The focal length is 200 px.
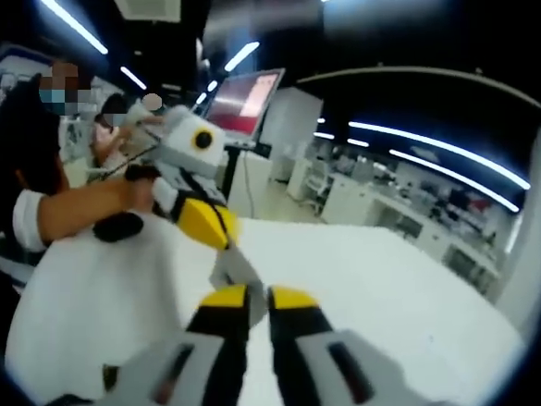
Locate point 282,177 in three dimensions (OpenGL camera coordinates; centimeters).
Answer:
(28.8, 61.7, -458.5)

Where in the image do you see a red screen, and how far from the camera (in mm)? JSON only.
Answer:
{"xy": [243, 95], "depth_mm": 551}

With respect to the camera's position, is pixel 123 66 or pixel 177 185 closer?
pixel 177 185

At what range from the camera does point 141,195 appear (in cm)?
21.4

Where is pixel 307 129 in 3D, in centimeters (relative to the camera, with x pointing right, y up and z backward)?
(92.0, 180.8, -445.1)

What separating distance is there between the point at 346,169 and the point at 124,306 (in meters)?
5.052

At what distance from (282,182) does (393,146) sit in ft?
10.109

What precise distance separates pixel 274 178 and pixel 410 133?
349.2cm

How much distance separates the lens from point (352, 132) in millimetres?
4821

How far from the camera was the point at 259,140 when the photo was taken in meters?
4.783

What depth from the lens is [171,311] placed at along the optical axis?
7.05 inches

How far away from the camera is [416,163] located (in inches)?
147.21

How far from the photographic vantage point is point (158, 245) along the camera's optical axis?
28.3cm

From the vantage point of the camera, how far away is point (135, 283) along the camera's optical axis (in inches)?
7.51

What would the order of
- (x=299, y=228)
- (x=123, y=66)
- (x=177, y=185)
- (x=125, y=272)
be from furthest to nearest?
(x=123, y=66)
(x=299, y=228)
(x=125, y=272)
(x=177, y=185)

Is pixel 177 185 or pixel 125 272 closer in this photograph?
pixel 177 185

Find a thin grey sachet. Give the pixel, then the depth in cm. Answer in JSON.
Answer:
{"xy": [235, 272], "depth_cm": 12.8}

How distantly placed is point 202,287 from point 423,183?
512.0 cm

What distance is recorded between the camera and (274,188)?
4063 millimetres
